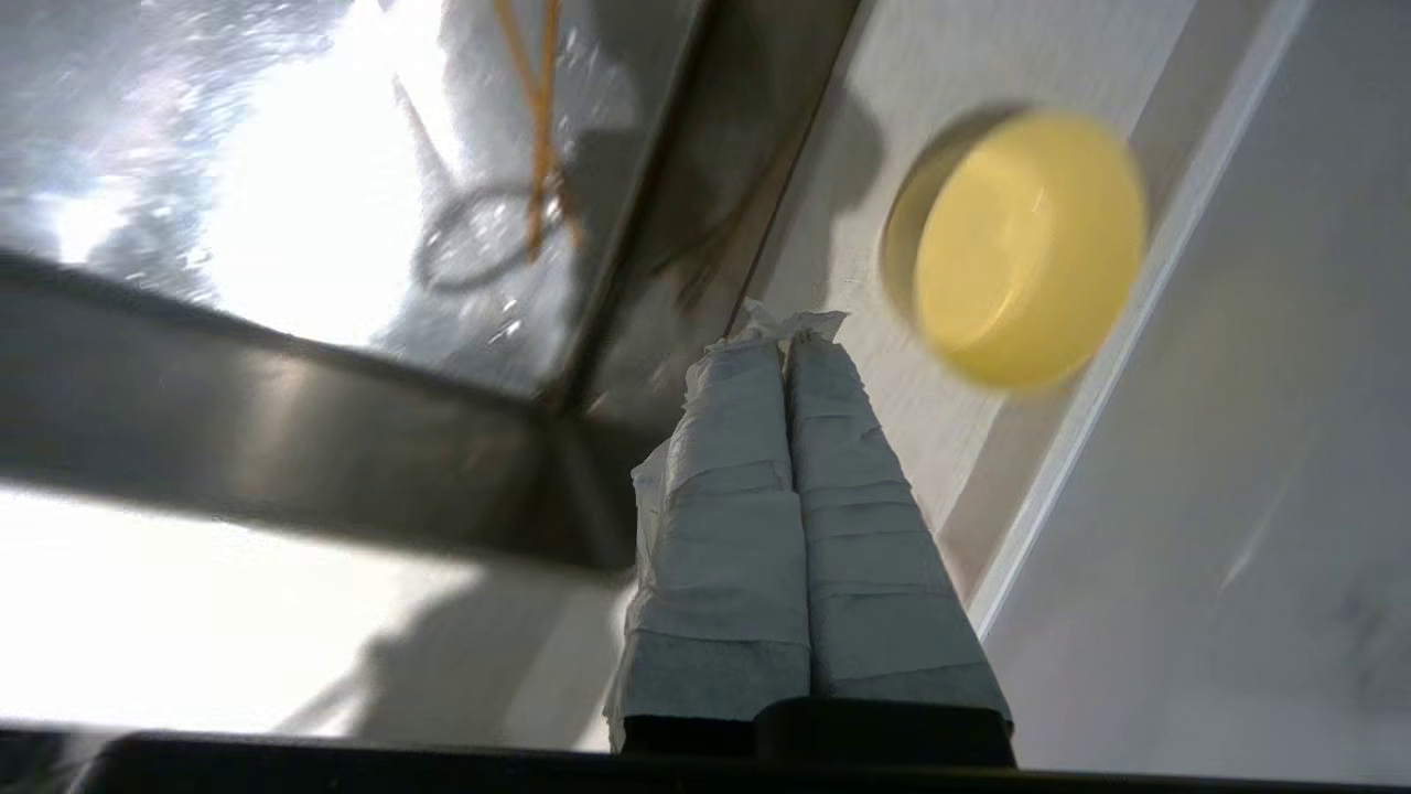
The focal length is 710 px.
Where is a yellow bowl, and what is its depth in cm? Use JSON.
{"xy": [1026, 249], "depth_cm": 34.7}
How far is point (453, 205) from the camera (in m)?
0.469
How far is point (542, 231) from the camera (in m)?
0.490
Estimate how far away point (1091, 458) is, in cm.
36.2
